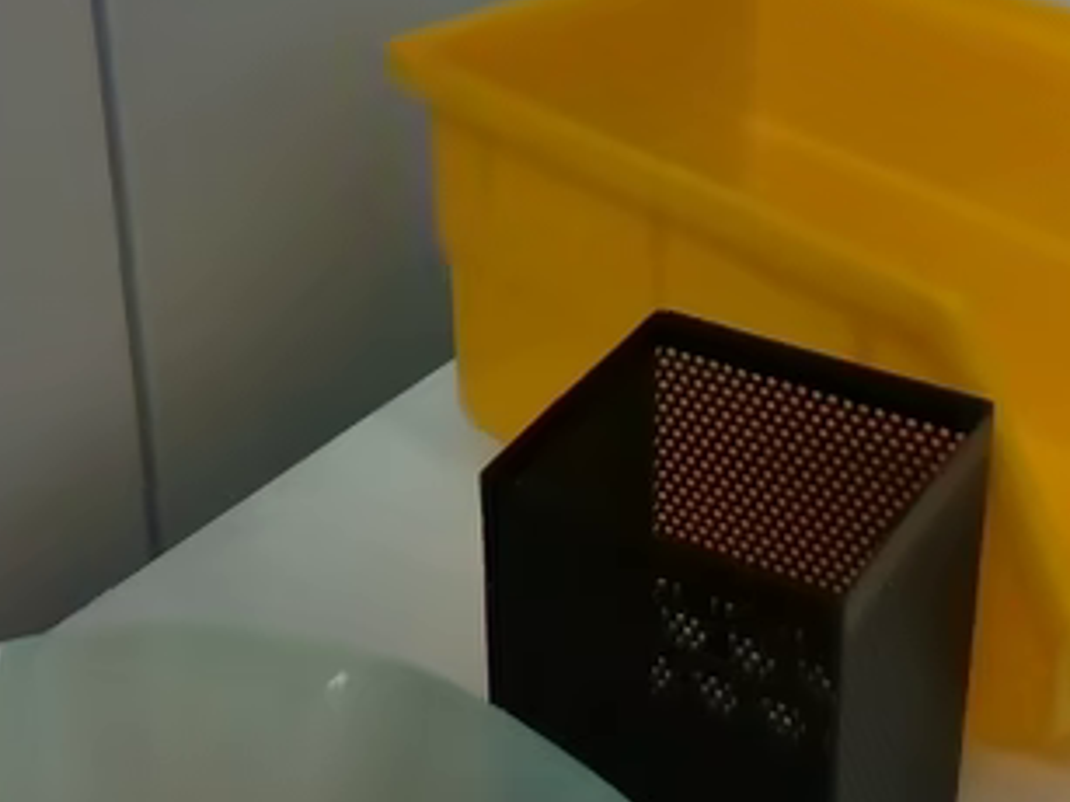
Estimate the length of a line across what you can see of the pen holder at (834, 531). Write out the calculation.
True span ≈ 9.7 cm
Opposite edges: (489, 654), (965, 701)
Span in pixels = √((965 − 489)² + (701 − 654)²) = 478 px
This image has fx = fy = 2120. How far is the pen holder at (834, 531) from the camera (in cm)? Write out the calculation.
Depth = focal length × true span / span in pixels = 2120 × 9.7 / 478 = 43.0 cm
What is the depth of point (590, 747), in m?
0.399
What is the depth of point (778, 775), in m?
0.374
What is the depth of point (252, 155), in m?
0.605
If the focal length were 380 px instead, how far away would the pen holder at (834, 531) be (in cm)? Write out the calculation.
Depth = focal length × true span / span in pixels = 380 × 9.7 / 478 = 7.7 cm
